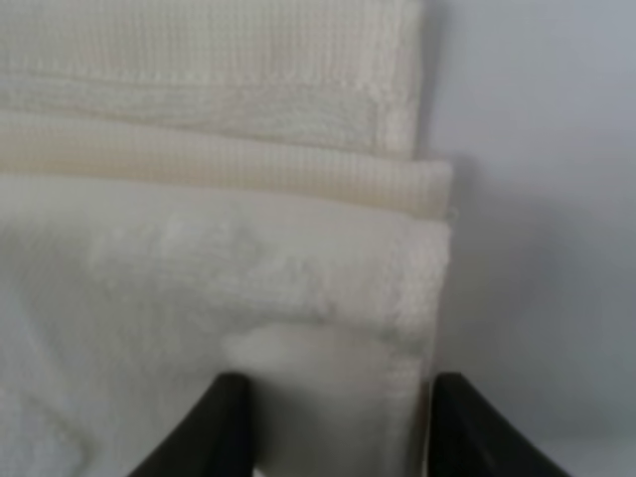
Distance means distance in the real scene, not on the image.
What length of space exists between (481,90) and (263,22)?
0.04 metres

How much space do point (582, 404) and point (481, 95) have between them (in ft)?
0.24

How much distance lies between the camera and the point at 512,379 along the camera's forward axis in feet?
0.44

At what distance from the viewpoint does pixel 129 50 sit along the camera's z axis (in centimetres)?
11.4

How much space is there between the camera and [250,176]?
117 millimetres

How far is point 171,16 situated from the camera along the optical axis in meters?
0.11

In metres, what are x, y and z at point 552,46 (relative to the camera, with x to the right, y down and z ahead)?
(0.041, -0.035, 0.109)

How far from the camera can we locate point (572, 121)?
115mm

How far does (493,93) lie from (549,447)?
0.271 ft

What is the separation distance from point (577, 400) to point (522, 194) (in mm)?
50

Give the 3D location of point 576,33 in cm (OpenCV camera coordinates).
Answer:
(4.5, -3.7, 10.8)

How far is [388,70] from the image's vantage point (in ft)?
0.36

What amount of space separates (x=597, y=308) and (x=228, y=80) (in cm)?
8.8

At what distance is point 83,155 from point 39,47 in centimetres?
2.2

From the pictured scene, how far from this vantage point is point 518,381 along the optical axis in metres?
0.14

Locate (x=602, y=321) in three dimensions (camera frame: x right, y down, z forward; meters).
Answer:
(0.059, 0.017, 0.129)

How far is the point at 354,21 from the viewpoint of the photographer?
0.11m

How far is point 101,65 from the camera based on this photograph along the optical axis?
0.379ft
